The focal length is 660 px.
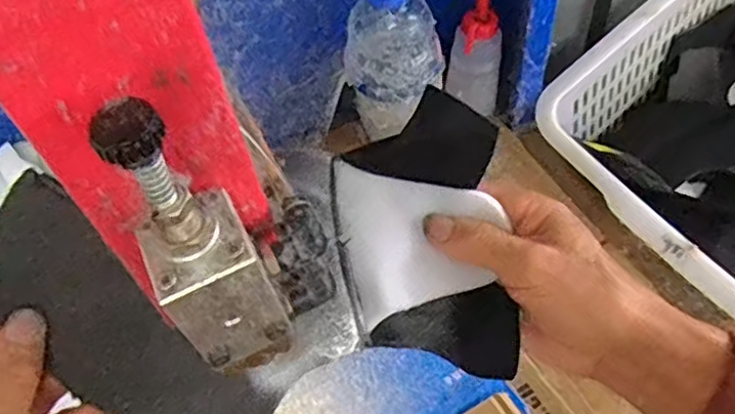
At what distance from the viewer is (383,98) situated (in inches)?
22.40

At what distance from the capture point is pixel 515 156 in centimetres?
62.7

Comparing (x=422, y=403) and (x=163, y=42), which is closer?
(x=163, y=42)

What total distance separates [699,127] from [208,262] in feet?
2.202

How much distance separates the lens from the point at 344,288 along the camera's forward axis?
1.099ft

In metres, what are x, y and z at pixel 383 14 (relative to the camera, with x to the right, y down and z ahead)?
(0.013, -0.153, 0.524)

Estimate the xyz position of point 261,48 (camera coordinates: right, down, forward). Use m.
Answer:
(-0.093, -0.138, 0.575)

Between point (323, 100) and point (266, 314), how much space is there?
1.290ft

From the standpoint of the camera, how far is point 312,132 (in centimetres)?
62.3

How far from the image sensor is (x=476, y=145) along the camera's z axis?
33.5 cm

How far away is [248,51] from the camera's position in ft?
1.867

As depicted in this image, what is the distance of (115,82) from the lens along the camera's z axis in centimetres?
18.5

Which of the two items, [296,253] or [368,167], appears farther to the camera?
[368,167]

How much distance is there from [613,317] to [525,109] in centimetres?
35.7

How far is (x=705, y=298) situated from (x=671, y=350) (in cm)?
25.0

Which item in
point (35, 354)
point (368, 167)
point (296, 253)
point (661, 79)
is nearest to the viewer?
point (296, 253)

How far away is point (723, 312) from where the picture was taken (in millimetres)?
517

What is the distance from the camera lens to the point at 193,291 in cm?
21.7

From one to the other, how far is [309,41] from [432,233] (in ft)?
0.982

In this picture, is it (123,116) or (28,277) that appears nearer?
(123,116)

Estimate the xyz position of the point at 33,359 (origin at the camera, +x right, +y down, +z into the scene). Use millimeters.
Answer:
(-152, 69, 299)

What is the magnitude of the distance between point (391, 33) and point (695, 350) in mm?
333

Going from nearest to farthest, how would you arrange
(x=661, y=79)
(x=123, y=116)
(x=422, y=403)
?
(x=123, y=116) → (x=422, y=403) → (x=661, y=79)
